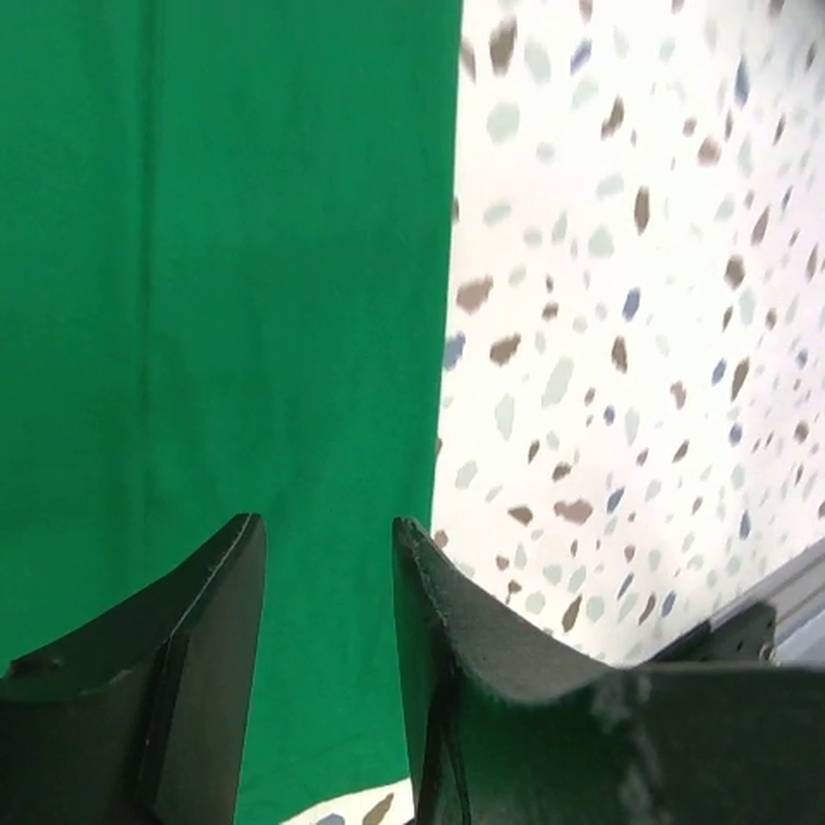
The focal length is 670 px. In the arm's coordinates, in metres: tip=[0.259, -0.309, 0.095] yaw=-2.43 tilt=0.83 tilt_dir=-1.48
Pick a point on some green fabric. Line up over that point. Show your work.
Green fabric: pixel (124, 244)
Going straight down, the gripper lands at: (197, 449)
Offset right in the picture ≈ -0.020 m
Offset up in the picture ≈ 0.064 m
Picture right, in the arm's axes = (cos(yaw), sin(yaw)) = (cos(-2.43), sin(-2.43)) = (-0.757, -0.653)
Picture up, in the arm's axes = (-sin(yaw), cos(yaw)) = (0.653, -0.757)
Move = offset right × picture right + offset up × picture up = -0.020 × (-0.757, -0.653) + 0.064 × (0.653, -0.757) = (0.057, -0.035) m
New position = tip + move = (0.259, -0.309) + (0.057, -0.035) = (0.316, -0.344) m
Distance to move = √(0.057² + (-0.035)²) = 0.067 m
Lined up before the move (within 0.02 m)? 0.067 ≥ 0.02, so no
